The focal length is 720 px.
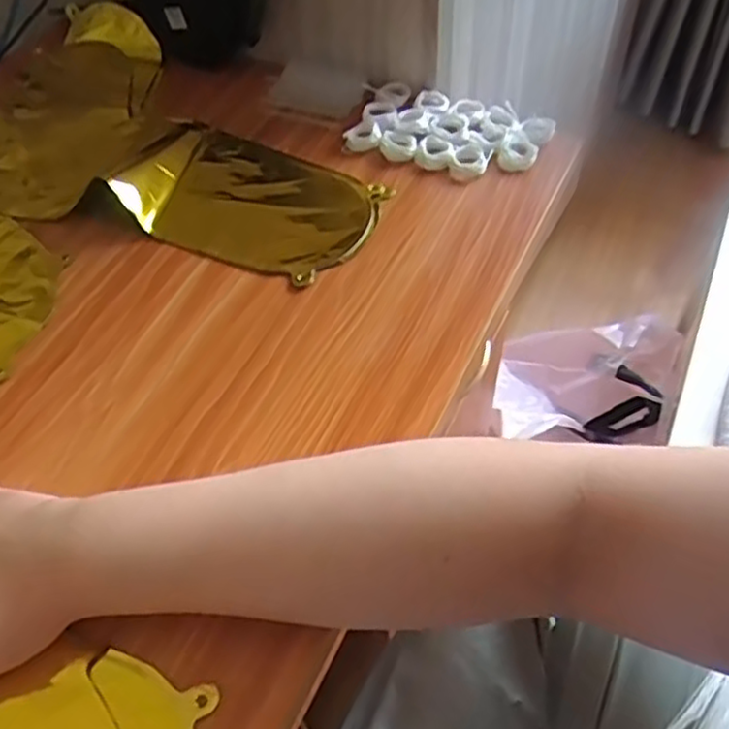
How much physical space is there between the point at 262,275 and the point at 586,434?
0.721 m

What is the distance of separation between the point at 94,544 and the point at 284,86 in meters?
0.465

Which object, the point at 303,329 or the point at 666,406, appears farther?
the point at 666,406

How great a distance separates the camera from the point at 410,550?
0.322 m

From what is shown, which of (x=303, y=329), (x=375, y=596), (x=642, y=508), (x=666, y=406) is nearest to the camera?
(x=642, y=508)

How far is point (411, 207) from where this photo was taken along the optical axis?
1.788 ft

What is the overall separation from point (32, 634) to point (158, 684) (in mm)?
63

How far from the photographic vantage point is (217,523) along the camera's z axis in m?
0.335

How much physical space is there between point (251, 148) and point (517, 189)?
222mm

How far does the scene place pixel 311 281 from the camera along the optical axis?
1.643ft

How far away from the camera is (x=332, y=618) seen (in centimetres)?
33.9

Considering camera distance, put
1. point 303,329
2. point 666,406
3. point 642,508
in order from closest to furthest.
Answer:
point 642,508 → point 303,329 → point 666,406

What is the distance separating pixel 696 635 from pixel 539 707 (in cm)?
27.1

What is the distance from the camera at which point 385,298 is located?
0.495m

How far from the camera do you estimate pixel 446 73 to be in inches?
24.93

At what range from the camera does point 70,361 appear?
465 millimetres

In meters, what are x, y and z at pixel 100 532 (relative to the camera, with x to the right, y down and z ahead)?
(-0.124, 0.079, 0.339)

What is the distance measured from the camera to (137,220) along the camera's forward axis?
0.532m

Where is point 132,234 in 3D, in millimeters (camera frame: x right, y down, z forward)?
(-172, -97, 535)

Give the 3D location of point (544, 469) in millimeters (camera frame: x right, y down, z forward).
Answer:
(81, 47, 324)

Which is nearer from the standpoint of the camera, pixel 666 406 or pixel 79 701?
pixel 79 701

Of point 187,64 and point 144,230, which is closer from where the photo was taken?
point 144,230

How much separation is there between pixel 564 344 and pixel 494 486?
0.860 meters
